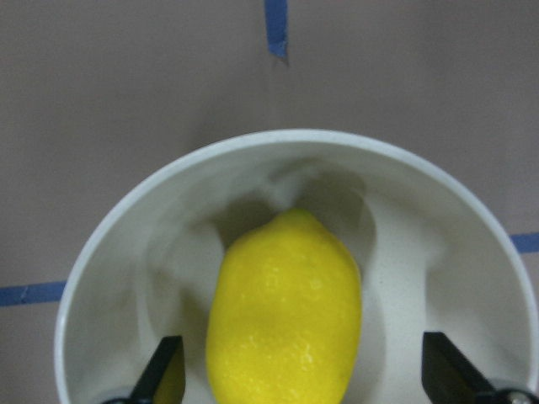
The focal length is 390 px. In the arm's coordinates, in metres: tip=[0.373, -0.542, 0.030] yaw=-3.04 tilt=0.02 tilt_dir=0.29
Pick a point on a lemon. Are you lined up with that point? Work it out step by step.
Lemon: pixel (286, 316)
Spot straight below the gripper: (300, 342)
Error right in the picture ≈ -0.005 m
Error up in the picture ≈ 0.024 m
Picture right, in the arm's axes = (cos(yaw), sin(yaw)) = (cos(-3.04), sin(-3.04)) = (-0.995, -0.101)
Picture up, in the arm's axes = (-sin(yaw), cos(yaw)) = (0.101, -0.995)
Move = error right * picture right + error up * picture up = -0.005 * (-0.995, -0.101) + 0.024 * (0.101, -0.995) = (0.007, -0.023) m
Goal = tip + move = (0.373, -0.542) + (0.007, -0.023) = (0.380, -0.565) m
Distance to move = sqrt(0.007^2 + (-0.023)^2) = 0.024 m
Lined up (within 0.02 m)? 0.024 >= 0.02, so no
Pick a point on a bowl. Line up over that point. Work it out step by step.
Bowl: pixel (110, 252)
Spot straight below the gripper: (300, 342)
Error right in the picture ≈ -0.062 m
Error up in the picture ≈ 0.046 m
Picture right, in the arm's axes = (cos(yaw), sin(yaw)) = (cos(-3.04), sin(-3.04)) = (-0.995, -0.101)
Picture up, in the arm's axes = (-sin(yaw), cos(yaw)) = (0.101, -0.995)
Move = error right * picture right + error up * picture up = -0.062 * (-0.995, -0.101) + 0.046 * (0.101, -0.995) = (0.066, -0.040) m
Goal = tip + move = (0.373, -0.542) + (0.066, -0.040) = (0.439, -0.582) m
Distance to move = sqrt(0.066^2 + (-0.040)^2) = 0.077 m
Already lined up (within 0.02 m)? 0.077 >= 0.02, so no
